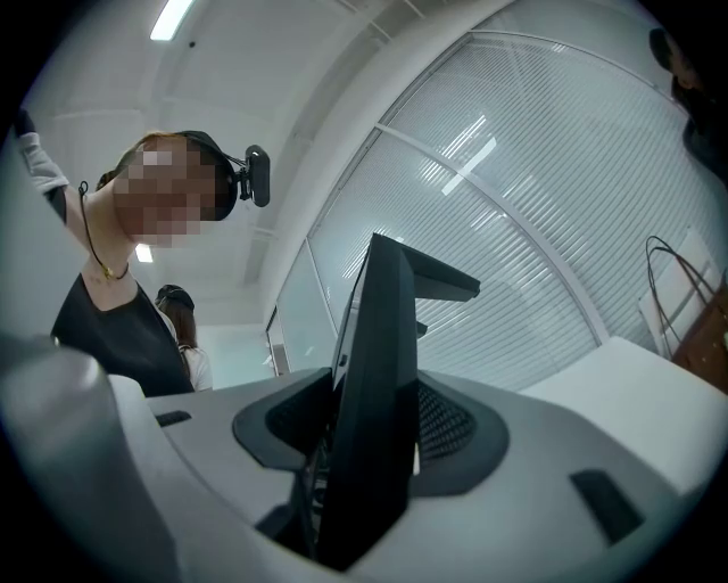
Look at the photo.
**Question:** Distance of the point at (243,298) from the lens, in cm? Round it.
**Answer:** 285 centimetres.

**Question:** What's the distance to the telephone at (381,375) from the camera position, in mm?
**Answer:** 87 millimetres.

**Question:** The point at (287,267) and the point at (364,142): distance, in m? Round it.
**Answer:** 1.44 metres.

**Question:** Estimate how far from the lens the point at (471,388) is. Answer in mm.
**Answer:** 70 millimetres.

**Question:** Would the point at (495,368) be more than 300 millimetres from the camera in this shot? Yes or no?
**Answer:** Yes.

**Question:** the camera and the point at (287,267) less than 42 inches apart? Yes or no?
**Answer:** No.

